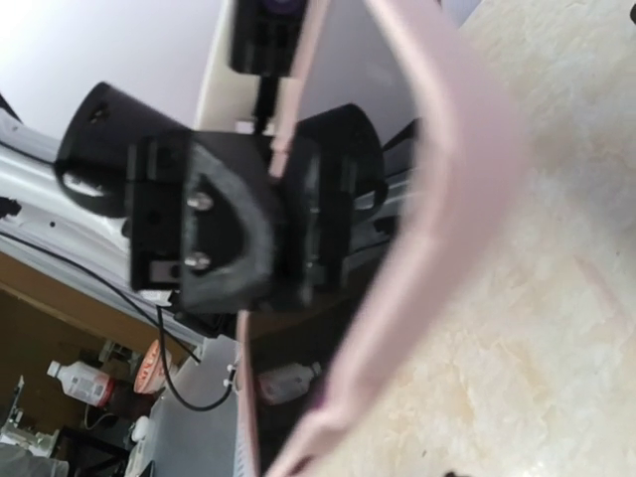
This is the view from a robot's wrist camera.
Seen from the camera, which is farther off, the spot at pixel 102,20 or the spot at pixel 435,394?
spot at pixel 102,20
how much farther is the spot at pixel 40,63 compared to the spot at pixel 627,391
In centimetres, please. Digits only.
41.9
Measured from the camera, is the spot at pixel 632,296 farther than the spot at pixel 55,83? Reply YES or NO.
NO
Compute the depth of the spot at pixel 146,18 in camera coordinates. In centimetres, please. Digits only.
61.2
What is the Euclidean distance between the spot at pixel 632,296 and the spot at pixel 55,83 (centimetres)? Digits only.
72.1
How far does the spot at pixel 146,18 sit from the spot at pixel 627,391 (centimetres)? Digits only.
65.1
